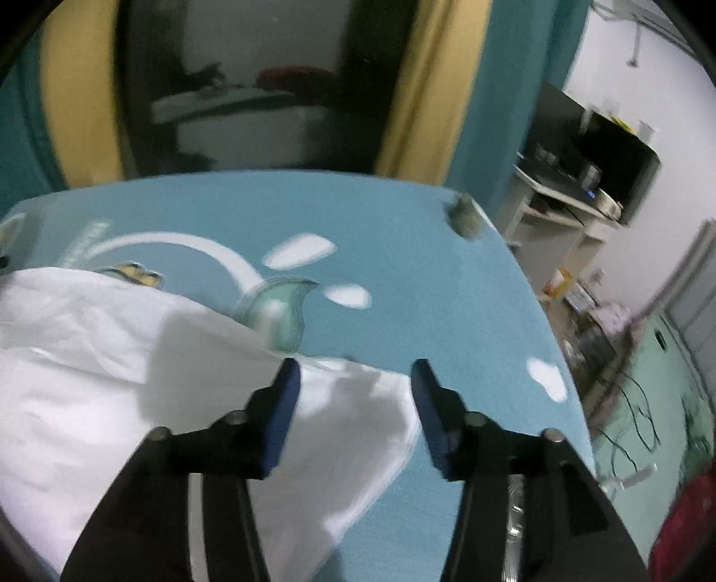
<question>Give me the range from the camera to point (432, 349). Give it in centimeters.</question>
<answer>20.2 centimeters</answer>
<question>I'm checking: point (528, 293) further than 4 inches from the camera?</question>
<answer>yes</answer>
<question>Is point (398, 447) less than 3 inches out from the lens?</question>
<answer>no</answer>
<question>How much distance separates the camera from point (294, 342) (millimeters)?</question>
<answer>192 millimeters</answer>
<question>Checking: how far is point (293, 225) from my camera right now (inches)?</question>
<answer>11.2 inches</answer>
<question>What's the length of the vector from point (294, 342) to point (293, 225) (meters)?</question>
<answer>0.143 meters</answer>
